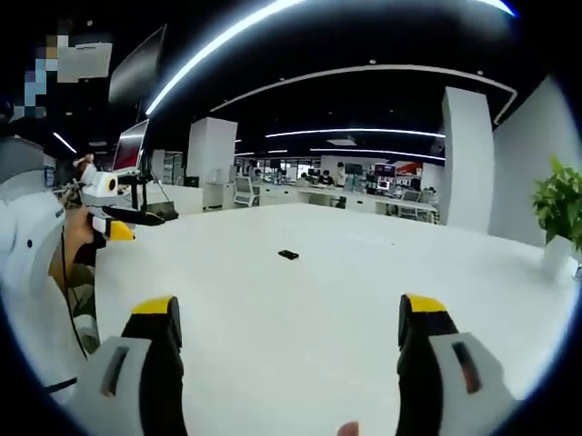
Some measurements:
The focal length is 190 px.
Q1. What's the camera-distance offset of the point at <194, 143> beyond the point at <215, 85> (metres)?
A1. 1.70 meters.

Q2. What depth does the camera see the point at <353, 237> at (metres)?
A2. 0.58 meters.

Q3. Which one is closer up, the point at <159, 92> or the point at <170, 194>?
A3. The point at <170, 194>.

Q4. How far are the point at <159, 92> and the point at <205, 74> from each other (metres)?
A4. 1.12 meters.

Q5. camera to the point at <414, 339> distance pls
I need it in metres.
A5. 0.06 meters.

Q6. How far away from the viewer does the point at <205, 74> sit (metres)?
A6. 2.56 meters.

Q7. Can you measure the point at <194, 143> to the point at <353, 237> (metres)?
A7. 5.49 meters.

